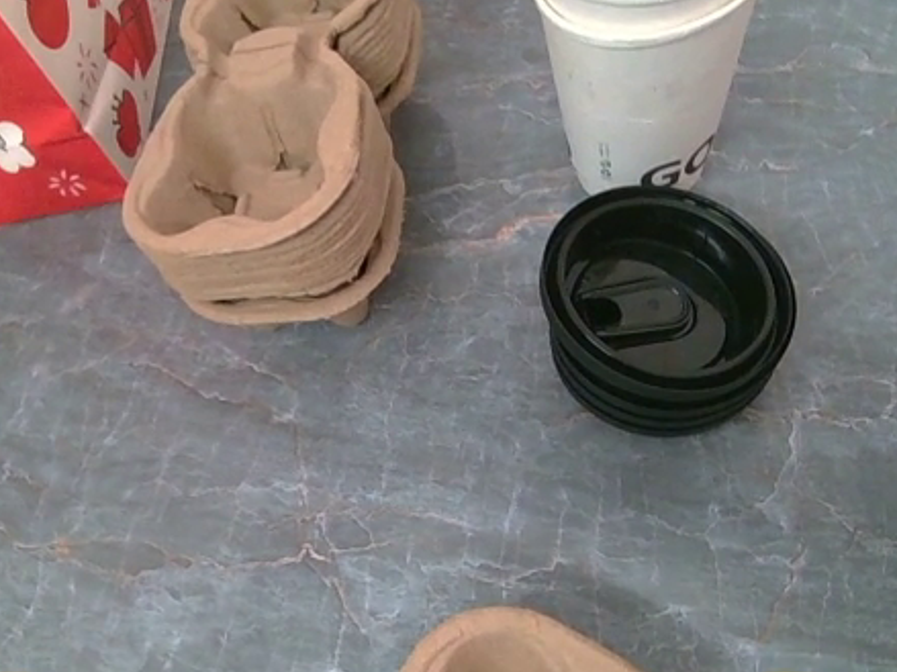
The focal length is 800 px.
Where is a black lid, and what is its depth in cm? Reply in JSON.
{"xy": [665, 295], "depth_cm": 30.3}
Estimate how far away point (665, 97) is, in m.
0.307
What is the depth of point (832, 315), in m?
0.332
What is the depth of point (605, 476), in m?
0.327
